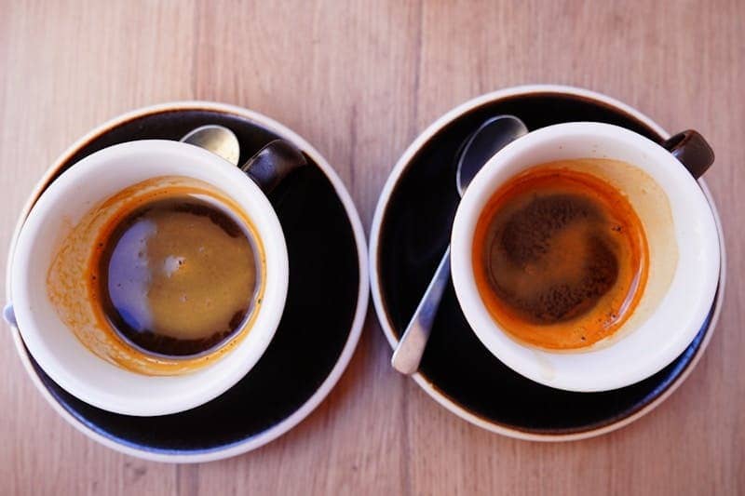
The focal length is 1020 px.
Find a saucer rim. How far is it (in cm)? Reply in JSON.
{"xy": [377, 283], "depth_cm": 38.4}
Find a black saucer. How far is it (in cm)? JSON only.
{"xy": [302, 320], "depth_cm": 39.5}
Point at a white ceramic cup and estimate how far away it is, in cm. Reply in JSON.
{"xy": [71, 210], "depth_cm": 36.7}
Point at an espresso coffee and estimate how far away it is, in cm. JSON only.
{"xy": [560, 258], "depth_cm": 39.9}
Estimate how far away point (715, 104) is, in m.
0.420
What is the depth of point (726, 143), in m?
0.418
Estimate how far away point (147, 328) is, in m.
0.398
